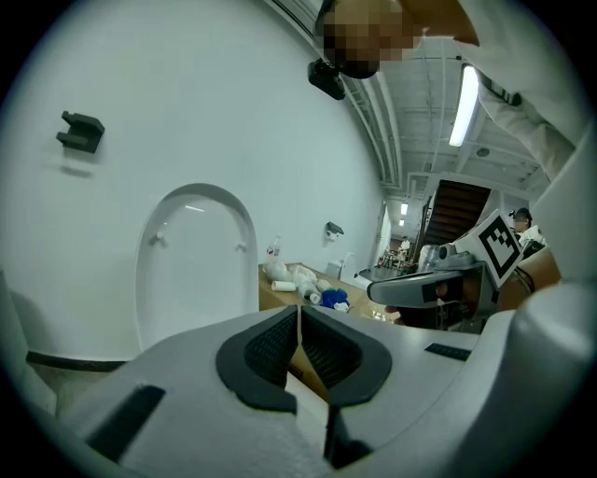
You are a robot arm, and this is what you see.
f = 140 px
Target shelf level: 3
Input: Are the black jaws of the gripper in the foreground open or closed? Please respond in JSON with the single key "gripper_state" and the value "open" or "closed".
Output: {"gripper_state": "closed"}
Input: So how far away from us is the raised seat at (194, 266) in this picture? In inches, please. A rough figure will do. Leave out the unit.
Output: 13
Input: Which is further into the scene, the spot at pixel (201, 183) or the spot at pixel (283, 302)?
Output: spot at pixel (283, 302)
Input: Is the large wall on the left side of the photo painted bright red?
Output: No, it is not.
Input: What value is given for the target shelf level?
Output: Level 3
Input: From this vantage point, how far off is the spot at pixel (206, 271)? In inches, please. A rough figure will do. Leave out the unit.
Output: 15
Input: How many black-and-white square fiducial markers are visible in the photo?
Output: There is one black-and-white square fiducial marker visible.
